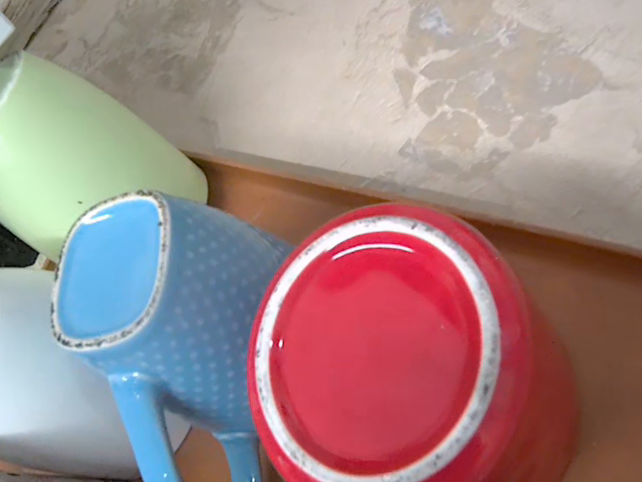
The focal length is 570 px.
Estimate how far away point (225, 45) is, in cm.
36.9
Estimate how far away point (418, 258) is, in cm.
15.4
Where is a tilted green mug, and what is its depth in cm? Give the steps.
Position in the image: (61, 152)
Edges: (17, 236), (122, 105)
Apparent size = sqrt((122 - 17)^2 + (236 - 105)^2) = 168 px
Actual size ≈ 7.4 cm
Depth = focal length * actual size / apparent size = 570 * 7.4 / 168 = 25.1 cm
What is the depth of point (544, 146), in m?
0.242
